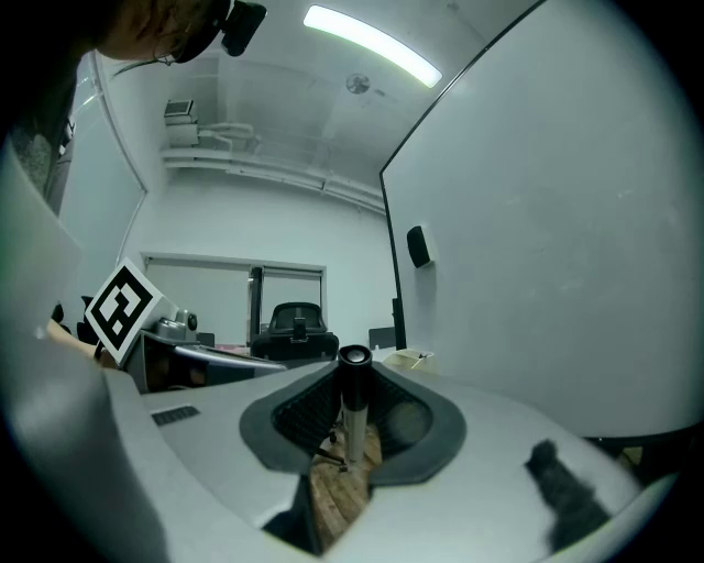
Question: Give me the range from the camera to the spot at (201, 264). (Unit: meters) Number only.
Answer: 1.469

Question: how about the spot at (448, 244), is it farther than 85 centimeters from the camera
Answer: no

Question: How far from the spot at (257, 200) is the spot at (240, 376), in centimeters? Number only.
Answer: 228.9

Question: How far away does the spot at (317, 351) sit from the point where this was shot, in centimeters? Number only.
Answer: 96.4

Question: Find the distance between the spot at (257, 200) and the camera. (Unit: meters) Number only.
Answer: 1.783

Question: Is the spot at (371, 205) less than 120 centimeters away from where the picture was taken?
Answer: no

